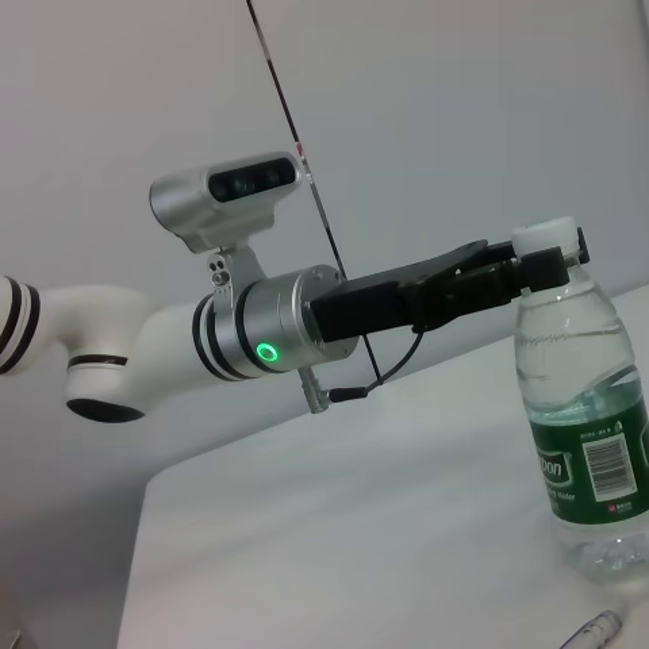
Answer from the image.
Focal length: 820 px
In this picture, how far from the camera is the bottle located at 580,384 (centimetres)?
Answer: 38.7 cm
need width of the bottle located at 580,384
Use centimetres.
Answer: 5.7 cm
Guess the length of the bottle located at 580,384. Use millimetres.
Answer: 183 mm
